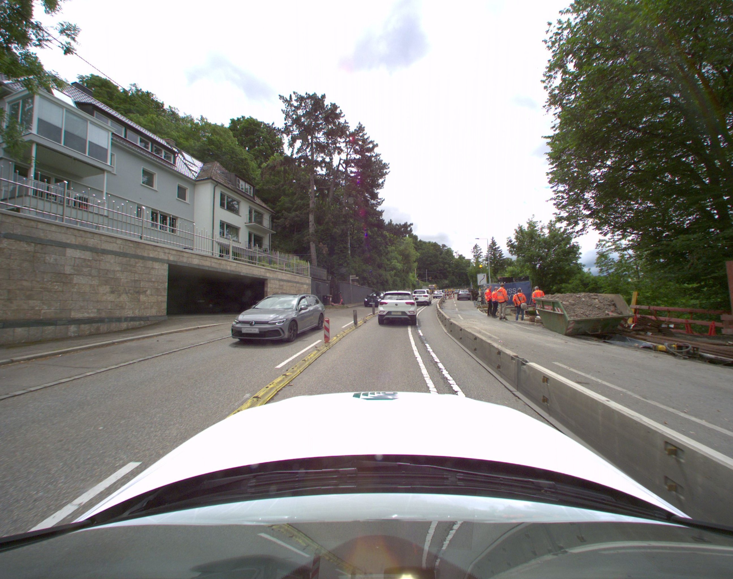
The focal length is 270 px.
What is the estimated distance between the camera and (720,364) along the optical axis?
5.71 m

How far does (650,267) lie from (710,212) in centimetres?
252

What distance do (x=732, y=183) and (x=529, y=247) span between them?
17.7m

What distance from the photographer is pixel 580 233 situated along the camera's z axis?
1613cm

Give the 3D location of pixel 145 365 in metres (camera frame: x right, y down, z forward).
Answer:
(-4.62, 1.58, 5.61)

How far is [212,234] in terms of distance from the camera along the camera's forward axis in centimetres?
2613

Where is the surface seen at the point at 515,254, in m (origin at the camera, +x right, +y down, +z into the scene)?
(13.59, -3.10, 25.81)

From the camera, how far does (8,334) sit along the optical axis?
683 centimetres

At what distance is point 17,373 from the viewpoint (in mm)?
4894

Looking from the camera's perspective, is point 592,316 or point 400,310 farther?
point 400,310

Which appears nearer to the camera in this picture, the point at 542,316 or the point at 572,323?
the point at 572,323

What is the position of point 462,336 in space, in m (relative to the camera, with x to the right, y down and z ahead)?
(2.54, 1.34, 7.65)

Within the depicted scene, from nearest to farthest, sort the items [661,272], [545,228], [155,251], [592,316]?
[592,316] < [155,251] < [661,272] < [545,228]

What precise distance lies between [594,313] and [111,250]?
16.1 meters

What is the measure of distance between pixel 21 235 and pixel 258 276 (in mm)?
9324

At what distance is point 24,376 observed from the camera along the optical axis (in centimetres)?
481

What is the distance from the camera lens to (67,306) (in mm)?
7980

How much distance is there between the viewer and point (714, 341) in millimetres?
7356

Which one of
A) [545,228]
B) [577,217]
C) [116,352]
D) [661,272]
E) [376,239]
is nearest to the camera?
[116,352]

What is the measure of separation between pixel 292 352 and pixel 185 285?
58.1 feet

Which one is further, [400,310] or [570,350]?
[400,310]

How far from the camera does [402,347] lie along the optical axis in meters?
7.45

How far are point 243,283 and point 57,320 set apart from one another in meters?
13.1
